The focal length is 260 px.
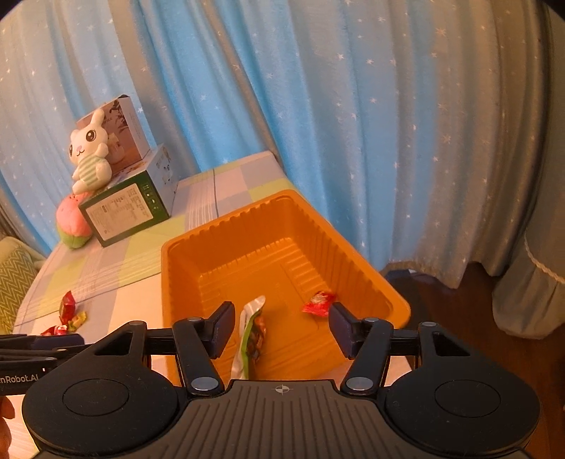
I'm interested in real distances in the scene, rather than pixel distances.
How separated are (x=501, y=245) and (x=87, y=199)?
1.500 meters

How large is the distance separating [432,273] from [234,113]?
108.5cm

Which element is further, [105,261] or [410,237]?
[410,237]

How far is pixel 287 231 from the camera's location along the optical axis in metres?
0.408

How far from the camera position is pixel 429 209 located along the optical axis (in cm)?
93.2

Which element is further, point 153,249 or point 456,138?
point 456,138

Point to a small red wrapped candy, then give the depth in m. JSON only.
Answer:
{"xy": [318, 304], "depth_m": 0.281}

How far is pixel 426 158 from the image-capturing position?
31.14 inches

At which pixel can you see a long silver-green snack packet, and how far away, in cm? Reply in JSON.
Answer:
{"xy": [249, 335], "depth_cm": 25.6}

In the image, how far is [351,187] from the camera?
2.758ft

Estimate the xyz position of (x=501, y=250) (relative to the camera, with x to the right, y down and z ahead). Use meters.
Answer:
(0.999, 0.026, 0.891)

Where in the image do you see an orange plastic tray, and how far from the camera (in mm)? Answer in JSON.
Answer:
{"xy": [170, 268], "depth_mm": 327}

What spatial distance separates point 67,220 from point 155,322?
47.2cm

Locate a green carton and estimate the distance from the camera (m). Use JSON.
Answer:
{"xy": [124, 212], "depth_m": 0.523}

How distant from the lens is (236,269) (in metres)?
0.387

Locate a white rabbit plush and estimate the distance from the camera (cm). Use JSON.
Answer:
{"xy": [90, 155], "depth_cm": 46.6}

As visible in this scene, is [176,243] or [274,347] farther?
[176,243]

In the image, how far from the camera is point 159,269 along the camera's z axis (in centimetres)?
43.3

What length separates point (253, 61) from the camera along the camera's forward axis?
61.8 centimetres

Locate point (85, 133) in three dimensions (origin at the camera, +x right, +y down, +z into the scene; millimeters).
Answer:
(-451, -255, 450)

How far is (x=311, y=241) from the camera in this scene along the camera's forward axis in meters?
0.342

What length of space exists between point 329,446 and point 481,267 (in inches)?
57.78

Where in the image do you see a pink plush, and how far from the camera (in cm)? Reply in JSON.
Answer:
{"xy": [72, 226], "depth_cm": 52.9}
